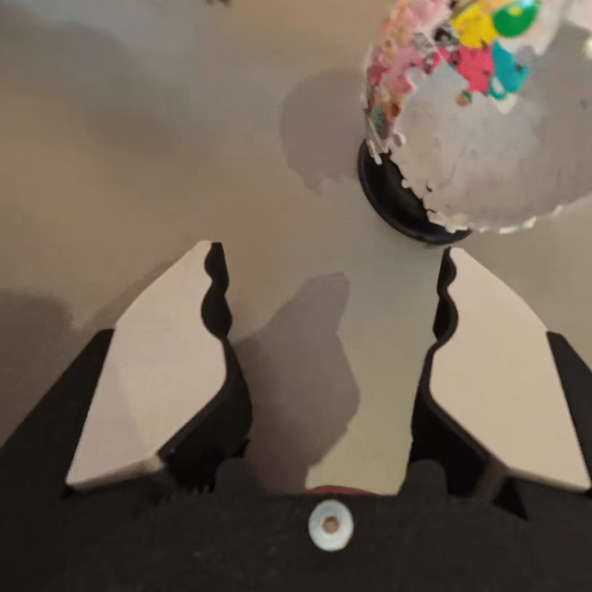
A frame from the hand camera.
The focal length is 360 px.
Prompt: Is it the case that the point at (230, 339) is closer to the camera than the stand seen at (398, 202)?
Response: Yep.

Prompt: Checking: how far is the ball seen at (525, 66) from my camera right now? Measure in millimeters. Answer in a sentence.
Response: From where the picture was taken, the ball seen at (525, 66) is about 103 mm away.

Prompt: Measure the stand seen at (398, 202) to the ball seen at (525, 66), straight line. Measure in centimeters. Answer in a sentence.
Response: The distance from the stand seen at (398, 202) to the ball seen at (525, 66) is 10.3 cm.

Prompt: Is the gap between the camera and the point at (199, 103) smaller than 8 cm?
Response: Nope.

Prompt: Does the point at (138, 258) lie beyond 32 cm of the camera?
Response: Nope.

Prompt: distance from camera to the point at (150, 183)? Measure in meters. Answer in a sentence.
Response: Relative to the camera, the point at (150, 183) sits at a depth of 0.182 m.

